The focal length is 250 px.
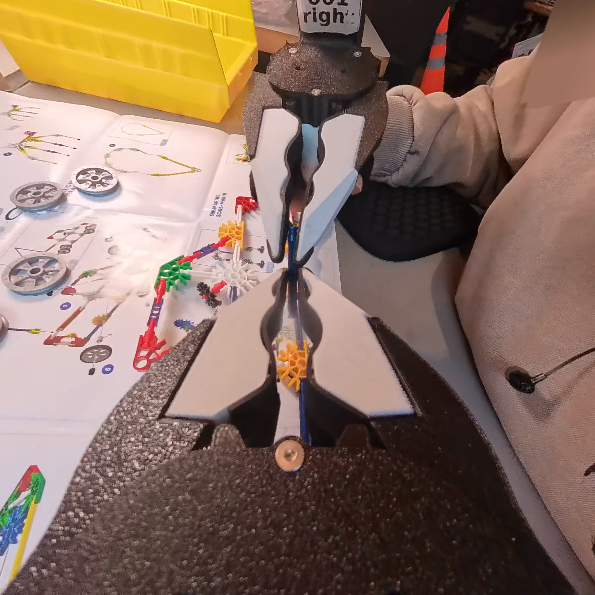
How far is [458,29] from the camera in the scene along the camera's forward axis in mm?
2351

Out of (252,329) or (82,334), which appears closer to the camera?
(252,329)

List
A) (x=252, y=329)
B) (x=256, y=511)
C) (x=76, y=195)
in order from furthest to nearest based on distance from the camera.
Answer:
(x=76, y=195), (x=252, y=329), (x=256, y=511)

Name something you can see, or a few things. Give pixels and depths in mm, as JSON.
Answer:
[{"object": "yellow connector", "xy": [292, 360], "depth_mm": 186}, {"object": "instruction sheet", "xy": [96, 225], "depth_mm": 232}]

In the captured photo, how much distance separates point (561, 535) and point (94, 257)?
1.285 ft

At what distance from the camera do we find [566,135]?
7.09 inches

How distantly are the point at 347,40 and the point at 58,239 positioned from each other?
10.84 inches

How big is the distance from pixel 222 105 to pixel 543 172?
0.370 meters

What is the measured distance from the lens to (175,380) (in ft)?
0.237

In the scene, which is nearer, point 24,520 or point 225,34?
point 24,520

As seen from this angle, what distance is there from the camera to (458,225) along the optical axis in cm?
29.0

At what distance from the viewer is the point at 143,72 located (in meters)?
0.320

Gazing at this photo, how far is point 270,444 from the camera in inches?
6.26

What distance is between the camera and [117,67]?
0.319m

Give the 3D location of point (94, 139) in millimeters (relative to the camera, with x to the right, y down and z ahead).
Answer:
(-242, -188, 297)

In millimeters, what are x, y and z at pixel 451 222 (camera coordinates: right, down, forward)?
(179, -87, 289)

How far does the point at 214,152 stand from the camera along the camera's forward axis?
12.75 inches

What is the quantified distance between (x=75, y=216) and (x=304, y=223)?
0.769 feet
